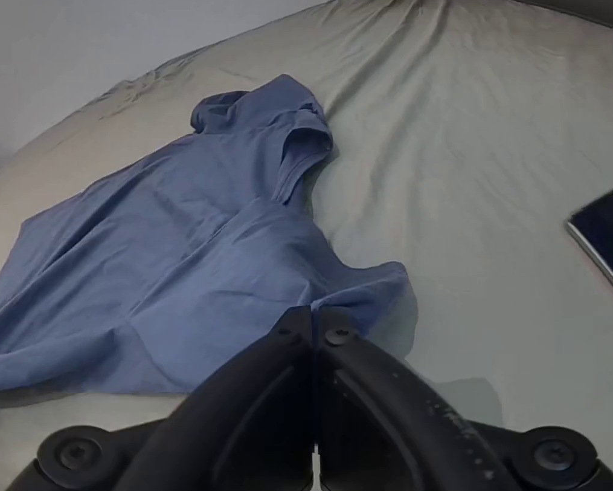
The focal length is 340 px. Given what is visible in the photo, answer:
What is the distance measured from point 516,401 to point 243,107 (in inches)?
21.07

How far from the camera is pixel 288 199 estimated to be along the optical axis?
1.158 feet

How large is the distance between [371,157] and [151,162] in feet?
1.208

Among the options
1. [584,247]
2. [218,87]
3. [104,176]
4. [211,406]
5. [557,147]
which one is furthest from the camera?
[218,87]

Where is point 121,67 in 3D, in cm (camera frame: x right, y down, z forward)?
(-78.1, -68.1, 114.4)

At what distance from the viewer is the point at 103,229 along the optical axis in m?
0.437

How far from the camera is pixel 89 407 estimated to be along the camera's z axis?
269mm

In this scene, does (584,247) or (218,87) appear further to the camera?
(218,87)

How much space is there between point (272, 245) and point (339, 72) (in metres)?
0.452

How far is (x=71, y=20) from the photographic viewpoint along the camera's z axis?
0.955m

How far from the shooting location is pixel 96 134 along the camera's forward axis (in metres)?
0.837

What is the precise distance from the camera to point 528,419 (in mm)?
173

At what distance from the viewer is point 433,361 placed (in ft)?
0.725

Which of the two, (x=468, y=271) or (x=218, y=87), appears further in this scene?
(x=218, y=87)

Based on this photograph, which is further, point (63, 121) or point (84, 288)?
point (63, 121)

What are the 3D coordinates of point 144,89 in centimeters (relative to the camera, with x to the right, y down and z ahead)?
(-54.6, -48.3, 97.0)

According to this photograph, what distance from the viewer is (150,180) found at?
1.623ft

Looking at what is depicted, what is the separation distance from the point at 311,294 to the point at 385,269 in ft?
0.249

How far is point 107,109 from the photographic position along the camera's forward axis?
39.85 inches

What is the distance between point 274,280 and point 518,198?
8.92 inches

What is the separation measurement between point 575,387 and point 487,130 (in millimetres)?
289

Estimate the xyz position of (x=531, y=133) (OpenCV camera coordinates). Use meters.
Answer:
(0.252, -0.112, 0.313)

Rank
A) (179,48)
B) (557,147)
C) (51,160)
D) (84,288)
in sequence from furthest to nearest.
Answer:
1. (179,48)
2. (51,160)
3. (84,288)
4. (557,147)
